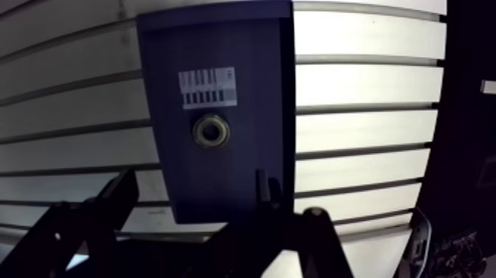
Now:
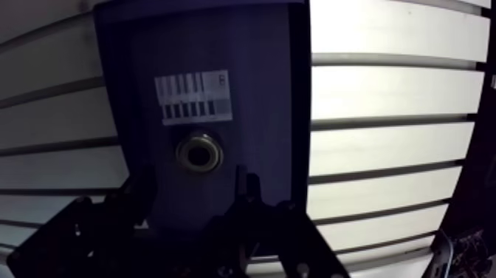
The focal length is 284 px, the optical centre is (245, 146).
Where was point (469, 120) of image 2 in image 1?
[432, 108]
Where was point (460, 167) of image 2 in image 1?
[429, 149]
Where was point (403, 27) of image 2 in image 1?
[369, 33]
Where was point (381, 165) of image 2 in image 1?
[357, 145]
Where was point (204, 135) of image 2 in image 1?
[215, 116]
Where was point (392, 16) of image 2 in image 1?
[360, 25]
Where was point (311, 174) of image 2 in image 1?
[297, 151]
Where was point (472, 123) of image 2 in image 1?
[435, 111]
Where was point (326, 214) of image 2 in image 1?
[312, 187]
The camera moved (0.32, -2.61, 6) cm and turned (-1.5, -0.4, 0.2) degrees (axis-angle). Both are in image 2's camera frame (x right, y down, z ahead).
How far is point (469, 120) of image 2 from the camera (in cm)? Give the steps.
Match in image 1: (432, 108)
Lens distortion: too large to triangulate
Estimated depth ≈ 20.8 cm
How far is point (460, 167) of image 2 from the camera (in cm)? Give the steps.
Match in image 1: (429, 149)
Lens distortion: too large to triangulate
Estimated depth ≈ 23.0 cm
